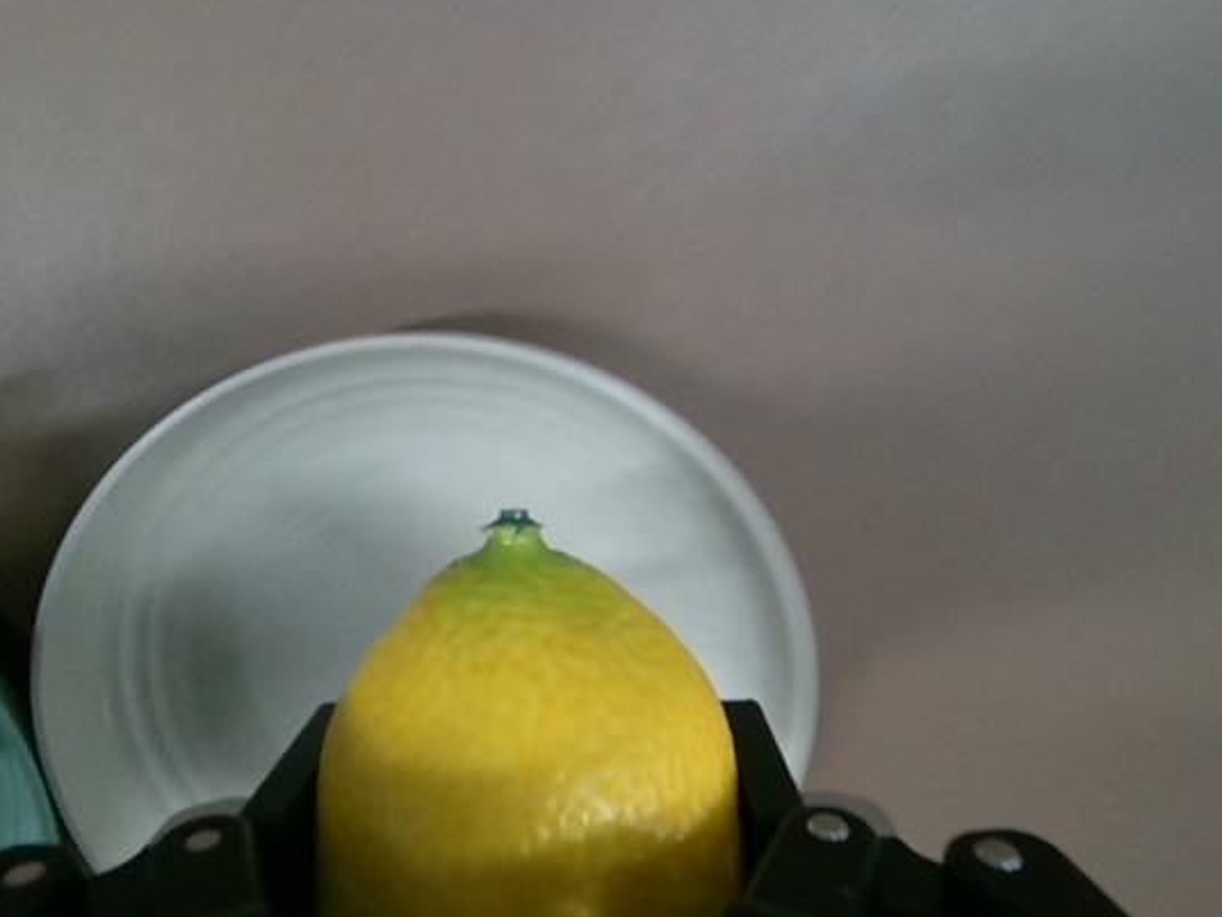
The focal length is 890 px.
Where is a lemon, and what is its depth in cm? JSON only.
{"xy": [527, 735], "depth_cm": 10.9}
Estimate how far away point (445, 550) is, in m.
0.227
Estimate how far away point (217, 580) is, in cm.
22.0
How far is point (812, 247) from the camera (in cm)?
22.3
